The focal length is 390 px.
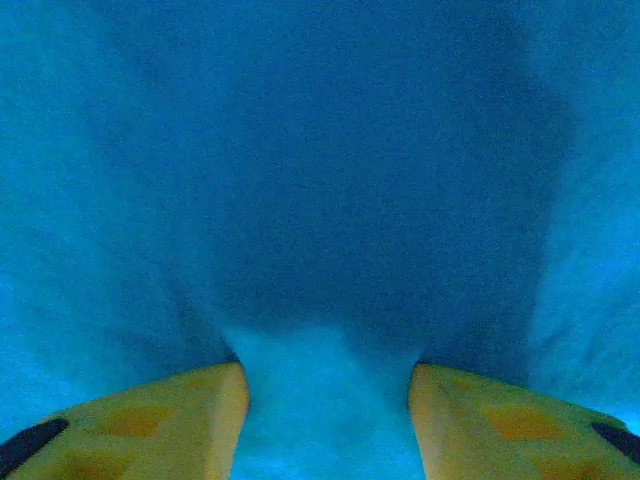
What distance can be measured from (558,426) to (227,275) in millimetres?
64

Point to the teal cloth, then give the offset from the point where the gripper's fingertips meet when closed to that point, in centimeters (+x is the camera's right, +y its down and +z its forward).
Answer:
(325, 400), offset (0.0, 0.4, -0.2)

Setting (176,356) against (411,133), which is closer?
(411,133)

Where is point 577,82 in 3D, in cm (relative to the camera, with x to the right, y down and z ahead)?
(4.3, -2.6, 6.4)

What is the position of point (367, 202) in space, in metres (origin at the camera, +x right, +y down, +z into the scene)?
(0.009, -0.007, 0.073)

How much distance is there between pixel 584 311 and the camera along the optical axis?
8.1cm

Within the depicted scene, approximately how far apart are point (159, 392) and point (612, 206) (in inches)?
3.63

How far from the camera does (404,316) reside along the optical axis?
3.23 inches

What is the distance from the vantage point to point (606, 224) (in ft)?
0.241

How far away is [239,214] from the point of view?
7.5 centimetres

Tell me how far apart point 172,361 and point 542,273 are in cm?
8.2

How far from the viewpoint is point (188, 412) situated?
0.067 m

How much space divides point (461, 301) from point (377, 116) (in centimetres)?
4.1

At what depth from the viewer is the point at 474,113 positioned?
0.066 m

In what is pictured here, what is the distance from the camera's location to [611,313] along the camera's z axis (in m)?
0.080

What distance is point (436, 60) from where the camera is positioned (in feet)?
0.207

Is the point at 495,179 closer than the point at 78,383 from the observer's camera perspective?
Yes
